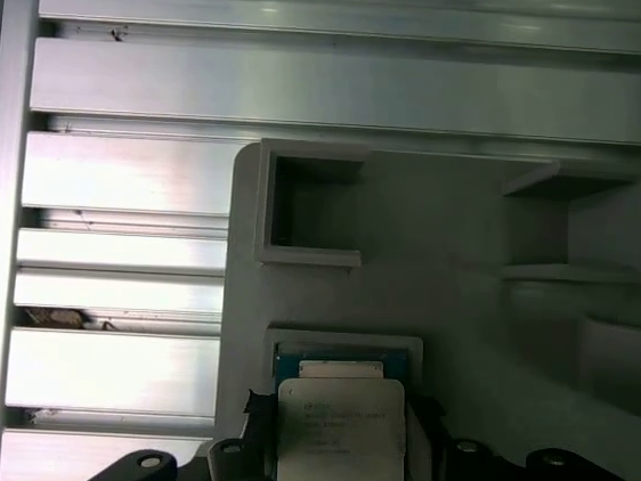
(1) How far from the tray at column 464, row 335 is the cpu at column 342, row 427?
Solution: Estimated: 6.1cm.
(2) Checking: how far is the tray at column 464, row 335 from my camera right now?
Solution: 17.7cm, roughly.
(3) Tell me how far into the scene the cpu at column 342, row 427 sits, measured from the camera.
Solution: Depth: 15.0cm.
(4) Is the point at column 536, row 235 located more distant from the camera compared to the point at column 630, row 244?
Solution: yep
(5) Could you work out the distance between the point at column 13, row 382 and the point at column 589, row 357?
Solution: About 22.7cm apart.
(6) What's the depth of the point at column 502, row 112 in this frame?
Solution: Approximately 18.9cm.
